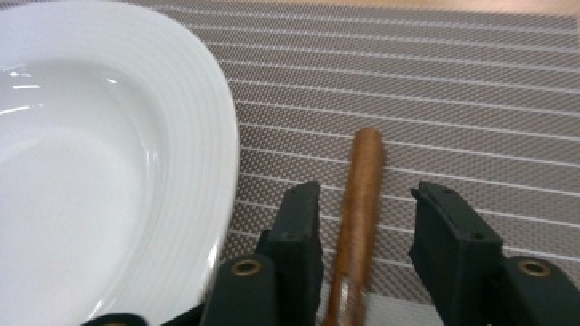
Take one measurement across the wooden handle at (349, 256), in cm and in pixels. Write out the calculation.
Physical span ≈ 1.2 cm
Edge pixels: (335, 254), (369, 259)
Span in the image = √((369 - 335)² + (259 - 254)²) = 34 px
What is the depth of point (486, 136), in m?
0.143
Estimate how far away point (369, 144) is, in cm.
13.7
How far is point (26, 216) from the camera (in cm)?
14.3
